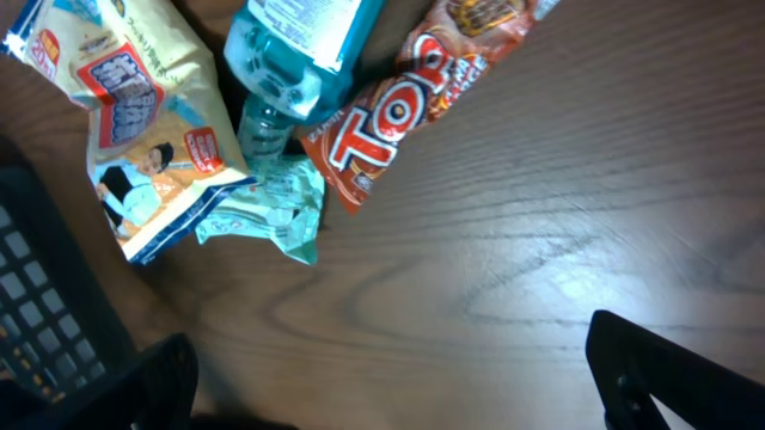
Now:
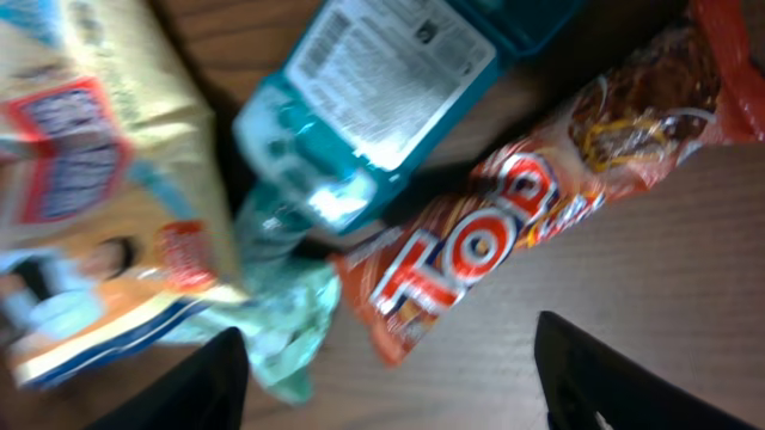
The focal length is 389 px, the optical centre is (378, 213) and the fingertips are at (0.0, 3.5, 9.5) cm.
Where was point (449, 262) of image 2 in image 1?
[377, 126]
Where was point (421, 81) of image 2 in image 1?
out of view
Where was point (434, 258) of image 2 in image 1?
[366, 125]
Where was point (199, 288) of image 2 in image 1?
[214, 172]
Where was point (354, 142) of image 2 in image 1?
[298, 49]
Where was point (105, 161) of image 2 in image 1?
[149, 103]
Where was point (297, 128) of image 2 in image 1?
[261, 47]
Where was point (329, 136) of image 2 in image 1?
[283, 48]
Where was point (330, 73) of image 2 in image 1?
[272, 0]
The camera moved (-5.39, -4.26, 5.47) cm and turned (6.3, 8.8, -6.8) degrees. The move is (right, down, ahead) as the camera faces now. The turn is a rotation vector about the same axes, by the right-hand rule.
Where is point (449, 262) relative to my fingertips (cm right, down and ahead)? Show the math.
Same point in image 1: (377, 126)
Lens distortion: small
Corrected for the turn = (377, 126) rotated by (-6.3, -8.8, 6.8) degrees = (325, 166)
Shift in x = 325 - 449 = -124 px
Pixels from centre = 325 - 378 = -53 px
Depth = (focal length * move right - pixels from centre * move ahead) / shift = (389 * (-5.39) - (-53) * 5.47) / (-124) = (-2096.71 - (-289.91)) / (-124) = -1806.8 / (-124) = 14.6 cm
Right of the camera = (x - centre x) * depth / focal length = (449 - 378) * 14.6 / 389 = 2.7 cm
Down from the camera = (y - centre y) * depth / focal length = (262 - 213) * 14.6 / 389 = 1.8 cm
Offset = (right, down, depth) - fingertips = (2.7, 1.8, 14.6) - (0.0, 3.5, 9.5) = (2.7, -1.7, 5.1) cm
If I closed now, would that point be between the fingertips? no
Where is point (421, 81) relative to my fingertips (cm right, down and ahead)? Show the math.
Same point in image 1: out of view, so can't triangulate
Estimated depth ≈ 13.2 cm
Right of the camera = (x - centre x) * depth / focal length = (421 - 378) * 13.2 / 389 = 1.5 cm
Down from the camera = (y - centre y) * depth / focal length = (81 - 213) * 13.2 / 389 = -4.5 cm
Offset = (right, down, depth) - fingertips = (1.5, -4.5, 13.2) - (0.0, 3.5, 9.5) = (1.5, -8.0, 3.7) cm
If I closed now, would that point be between the fingertips? no
